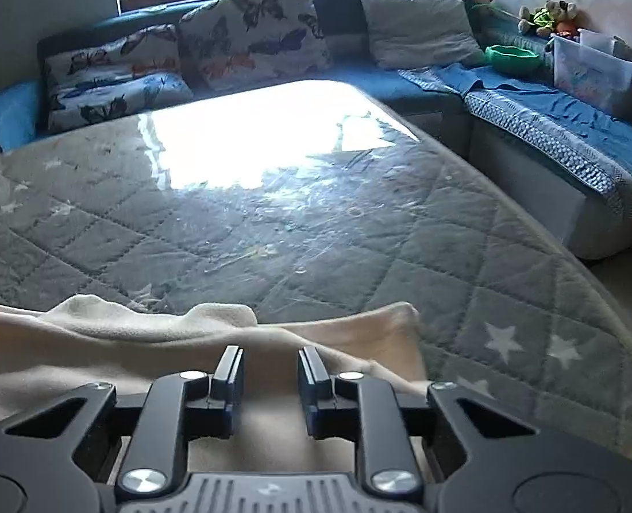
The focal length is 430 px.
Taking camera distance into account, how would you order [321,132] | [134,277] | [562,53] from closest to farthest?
[134,277]
[321,132]
[562,53]

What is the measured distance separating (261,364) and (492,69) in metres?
2.041

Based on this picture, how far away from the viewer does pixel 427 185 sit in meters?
0.328

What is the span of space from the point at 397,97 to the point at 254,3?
0.787 metres

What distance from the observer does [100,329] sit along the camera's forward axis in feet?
0.576

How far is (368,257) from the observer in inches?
10.25

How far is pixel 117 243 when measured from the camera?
27.9cm

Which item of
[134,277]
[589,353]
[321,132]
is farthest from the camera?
[321,132]

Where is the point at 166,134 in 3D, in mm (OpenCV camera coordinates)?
(-162, -135, 434)

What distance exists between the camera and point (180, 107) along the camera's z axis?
501 mm

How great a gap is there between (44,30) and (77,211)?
1.946 metres

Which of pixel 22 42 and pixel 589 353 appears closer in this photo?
pixel 589 353

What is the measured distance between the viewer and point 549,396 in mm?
175

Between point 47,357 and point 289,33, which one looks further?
point 289,33

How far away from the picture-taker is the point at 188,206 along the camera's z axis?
312 mm

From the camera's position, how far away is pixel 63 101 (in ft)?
4.713

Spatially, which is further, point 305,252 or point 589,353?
point 305,252

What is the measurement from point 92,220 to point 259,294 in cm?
16.7

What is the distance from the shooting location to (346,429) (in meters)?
0.091

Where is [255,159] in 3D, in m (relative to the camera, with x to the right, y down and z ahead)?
(-0.053, -0.086, 0.371)

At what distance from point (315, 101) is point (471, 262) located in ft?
1.035

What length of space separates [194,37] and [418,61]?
3.409 ft

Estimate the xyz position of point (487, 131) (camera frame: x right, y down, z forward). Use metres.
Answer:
(0.661, -0.470, 1.484)
